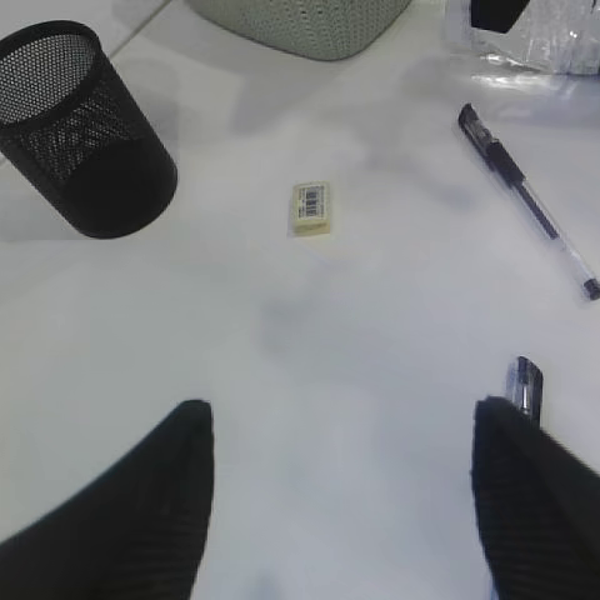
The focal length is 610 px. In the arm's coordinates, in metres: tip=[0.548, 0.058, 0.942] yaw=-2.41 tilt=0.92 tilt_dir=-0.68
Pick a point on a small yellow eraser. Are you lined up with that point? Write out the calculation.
Small yellow eraser: pixel (311, 196)
Spot straight below the gripper: (414, 556)
Offset right in the image ≈ -0.052 m
Offset up in the image ≈ 0.203 m
Image right, in the arm's axes = (cos(yaw), sin(yaw)) = (cos(-2.41), sin(-2.41)) = (-0.744, -0.668)
Image up, in the arm's axes = (-sin(yaw), cos(yaw)) = (0.668, -0.744)
Move = offset right × image right + offset up × image up = -0.052 × (-0.744, -0.668) + 0.203 × (0.668, -0.744) = (0.174, -0.116) m
Goal = tip + move = (0.548, 0.058) + (0.174, -0.116) = (0.722, -0.058) m
Length of the move = √(0.174² + (-0.116)²) = 0.209 m
Lined up (within 0.02 m)? 0.209 ≥ 0.02, so no
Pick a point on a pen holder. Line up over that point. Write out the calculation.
Pen holder: pixel (45, 94)
Spot straight below the gripper: (414, 556)
Offset right in the image ≈ -0.206 m
Offset up in the image ≈ 0.254 m
Image right, in the arm's axes = (cos(yaw), sin(yaw)) = (cos(-2.41), sin(-2.41)) = (-0.744, -0.668)
Image up, in the arm's axes = (-sin(yaw), cos(yaw)) = (0.668, -0.744)
Move = offset right × image right + offset up × image up = -0.206 × (-0.744, -0.668) + 0.254 × (0.668, -0.744) = (0.323, -0.051) m
Goal = tip + move = (0.548, 0.058) + (0.323, -0.051) = (0.871, 0.007) m
Length of the move = √(0.323² + (-0.051)²) = 0.327 m
Already lined up (within 0.02 m)? 0.327 ≥ 0.02, so no
